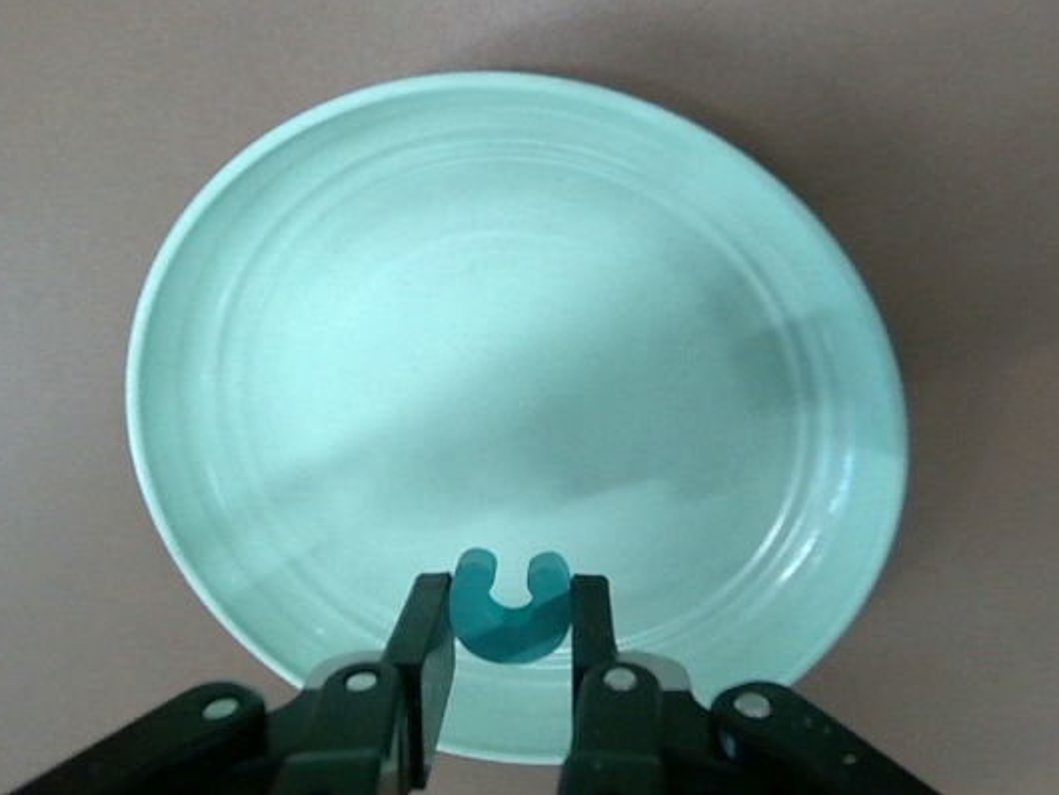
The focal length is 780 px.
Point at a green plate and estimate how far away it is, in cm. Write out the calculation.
Location: (310, 340)
Opposite edges: (126, 368), (901, 398)
Span in the image = sqrt((901 - 126)**2 + (398 - 368)**2) = 776 px
True span ~ 18.7 cm
Depth = focal length * true span / span in the image = 780 * 18.7 / 776 = 18.8 cm
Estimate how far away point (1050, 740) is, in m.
0.236
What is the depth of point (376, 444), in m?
0.216
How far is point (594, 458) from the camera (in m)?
0.211
